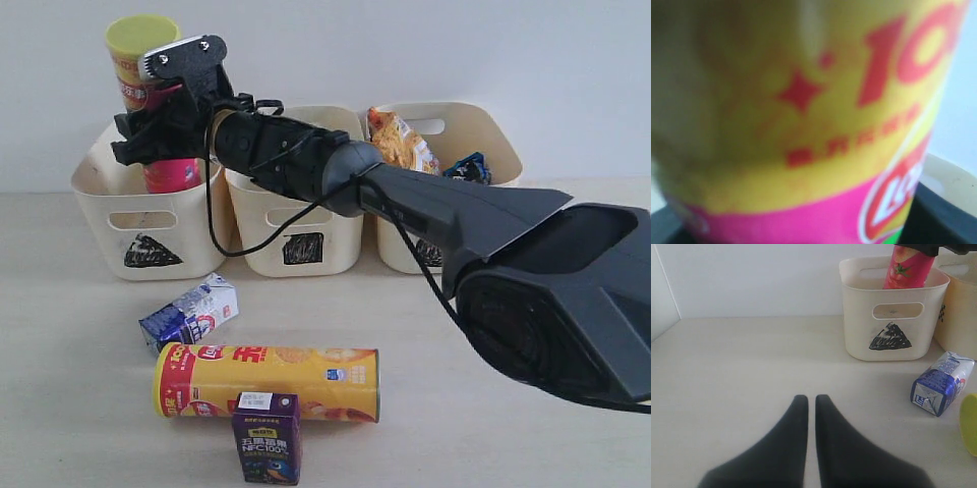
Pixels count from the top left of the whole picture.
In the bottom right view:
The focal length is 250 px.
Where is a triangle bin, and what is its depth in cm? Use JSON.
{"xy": [854, 319], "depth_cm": 43.8}
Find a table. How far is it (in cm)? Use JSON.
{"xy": [727, 371], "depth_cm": 48.6}
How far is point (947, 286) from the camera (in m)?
0.436
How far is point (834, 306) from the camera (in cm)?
67.8
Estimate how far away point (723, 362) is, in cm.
51.4
